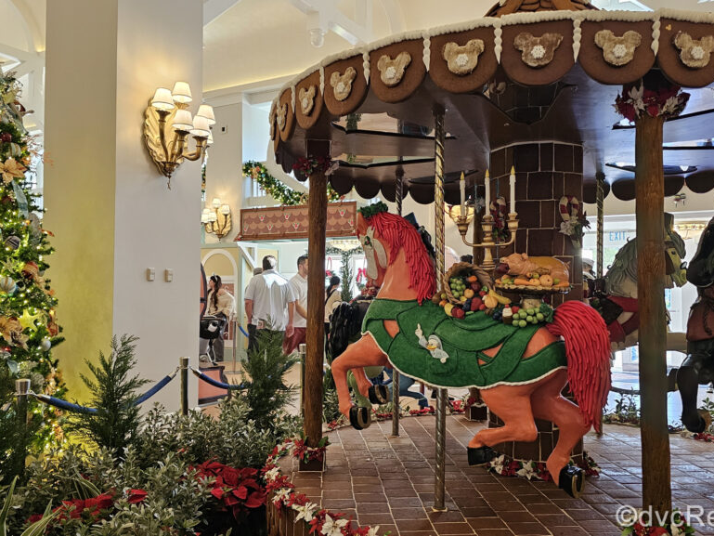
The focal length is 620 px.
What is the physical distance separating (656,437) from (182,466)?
2.51 meters

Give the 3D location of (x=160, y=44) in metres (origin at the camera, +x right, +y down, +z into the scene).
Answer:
(-2.08, -2.37, 6.61)

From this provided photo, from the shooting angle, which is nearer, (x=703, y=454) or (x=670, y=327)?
(x=703, y=454)

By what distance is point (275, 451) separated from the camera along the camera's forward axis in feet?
14.2

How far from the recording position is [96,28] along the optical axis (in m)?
6.23

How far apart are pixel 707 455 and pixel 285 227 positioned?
10707 mm

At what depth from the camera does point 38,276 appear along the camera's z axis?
481cm

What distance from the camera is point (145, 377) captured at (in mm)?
6347

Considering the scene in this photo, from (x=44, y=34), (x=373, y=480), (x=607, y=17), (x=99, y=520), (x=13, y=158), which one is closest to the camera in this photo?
(x=607, y=17)

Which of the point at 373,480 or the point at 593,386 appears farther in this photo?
the point at 373,480

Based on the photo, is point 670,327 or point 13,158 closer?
point 13,158

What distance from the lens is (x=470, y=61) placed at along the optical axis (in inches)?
108

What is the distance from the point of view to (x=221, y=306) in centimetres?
1023

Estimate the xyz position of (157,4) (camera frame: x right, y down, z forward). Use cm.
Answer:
(-209, -277, 657)

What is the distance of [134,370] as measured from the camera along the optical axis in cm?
625

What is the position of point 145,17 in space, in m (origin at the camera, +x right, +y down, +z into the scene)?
(-2.17, -2.57, 6.42)

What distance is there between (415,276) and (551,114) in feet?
4.21

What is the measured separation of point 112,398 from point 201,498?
0.99 m

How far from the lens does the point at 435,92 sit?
3236 millimetres

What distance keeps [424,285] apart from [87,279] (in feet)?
12.9

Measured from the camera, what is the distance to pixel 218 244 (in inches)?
573

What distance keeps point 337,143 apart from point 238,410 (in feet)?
6.96

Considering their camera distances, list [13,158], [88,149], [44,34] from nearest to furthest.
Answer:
[13,158] → [88,149] → [44,34]
